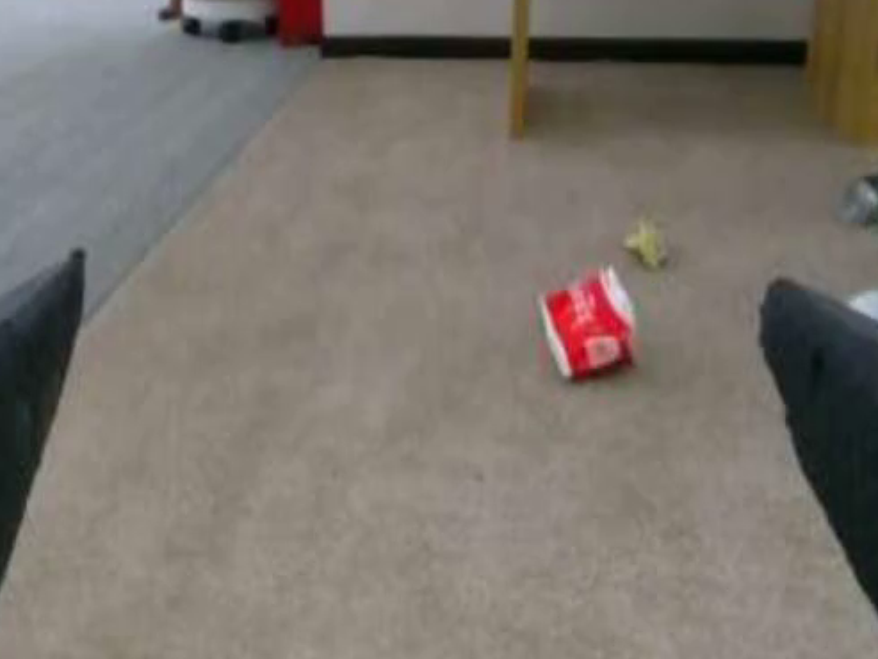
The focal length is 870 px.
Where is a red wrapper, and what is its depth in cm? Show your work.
Position in the image: (586, 316)
Endpoints: (548, 338), (633, 309)
Apparent size = sqrt((633 - 548)^2 + (338 - 309)^2) = 90 px
Real size ≈ 10.4 cm
Depth = focal length * real size / apparent size = 870 * 10.4 / 90 = 100.5 cm
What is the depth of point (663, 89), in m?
2.026
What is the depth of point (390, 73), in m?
2.222
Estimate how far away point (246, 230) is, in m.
1.423
